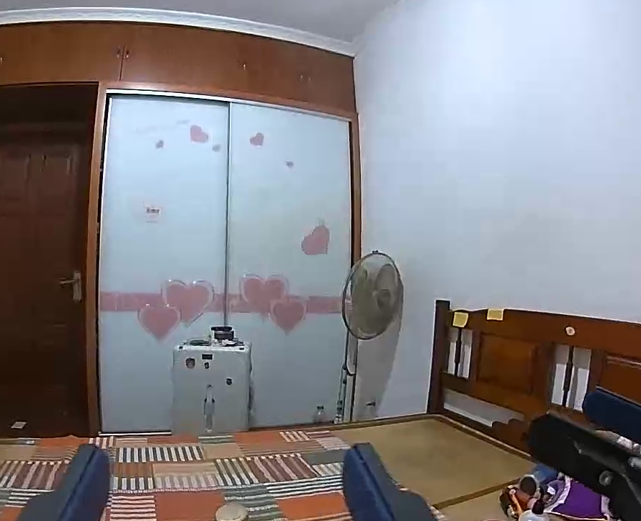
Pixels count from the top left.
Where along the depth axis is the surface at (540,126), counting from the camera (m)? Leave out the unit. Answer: 1.49
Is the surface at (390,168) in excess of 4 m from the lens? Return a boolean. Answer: false
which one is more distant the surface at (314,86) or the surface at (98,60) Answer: surface at (314,86)
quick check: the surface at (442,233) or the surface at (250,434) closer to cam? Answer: surface at (250,434)
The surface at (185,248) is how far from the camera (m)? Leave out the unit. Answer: 2.29
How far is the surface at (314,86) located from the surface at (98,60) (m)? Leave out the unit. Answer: 1.29
